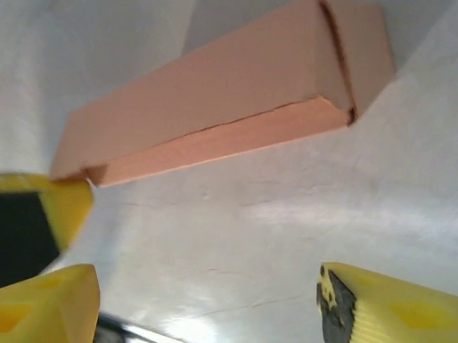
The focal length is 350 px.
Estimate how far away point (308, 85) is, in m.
0.100
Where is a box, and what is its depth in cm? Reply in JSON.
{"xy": [214, 86], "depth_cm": 12.8}
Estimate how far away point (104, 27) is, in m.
0.303
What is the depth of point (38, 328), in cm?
6.3
